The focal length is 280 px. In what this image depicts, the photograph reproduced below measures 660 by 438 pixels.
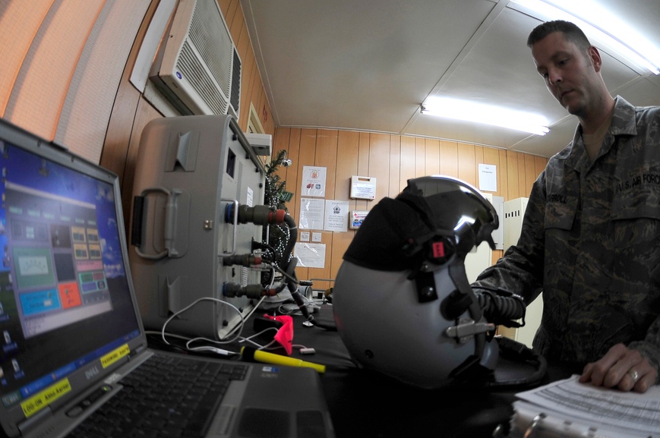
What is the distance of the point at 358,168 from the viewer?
119 inches

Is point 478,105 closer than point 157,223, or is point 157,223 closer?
point 157,223

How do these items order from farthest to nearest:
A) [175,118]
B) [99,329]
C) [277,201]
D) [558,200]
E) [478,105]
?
1. [478,105]
2. [277,201]
3. [558,200]
4. [175,118]
5. [99,329]

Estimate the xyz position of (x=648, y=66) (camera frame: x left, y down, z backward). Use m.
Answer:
(-2.15, -1.02, -1.84)

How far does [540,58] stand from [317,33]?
1.39 m

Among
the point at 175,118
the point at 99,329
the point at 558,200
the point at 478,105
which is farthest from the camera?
the point at 478,105

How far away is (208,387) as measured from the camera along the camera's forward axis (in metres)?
0.32

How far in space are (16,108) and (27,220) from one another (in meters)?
0.32

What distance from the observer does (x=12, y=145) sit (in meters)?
0.29

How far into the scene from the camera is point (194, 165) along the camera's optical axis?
2.12ft

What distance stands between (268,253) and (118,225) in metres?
0.56

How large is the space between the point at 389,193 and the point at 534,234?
2.16 meters

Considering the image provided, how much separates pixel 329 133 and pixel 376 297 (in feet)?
9.47

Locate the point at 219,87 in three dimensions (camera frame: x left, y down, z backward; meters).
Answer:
(0.44, -0.52, -1.15)

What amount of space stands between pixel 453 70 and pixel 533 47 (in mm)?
1286

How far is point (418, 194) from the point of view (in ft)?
1.41

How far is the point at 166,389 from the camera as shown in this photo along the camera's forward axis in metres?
0.31

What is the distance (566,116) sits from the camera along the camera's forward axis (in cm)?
245

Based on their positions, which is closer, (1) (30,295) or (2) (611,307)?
(1) (30,295)

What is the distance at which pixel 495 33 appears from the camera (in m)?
1.74

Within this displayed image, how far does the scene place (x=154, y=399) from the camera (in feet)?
0.93

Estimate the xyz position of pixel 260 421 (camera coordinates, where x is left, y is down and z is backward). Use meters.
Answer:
(0.07, 0.20, -0.26)

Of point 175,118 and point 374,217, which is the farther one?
point 175,118
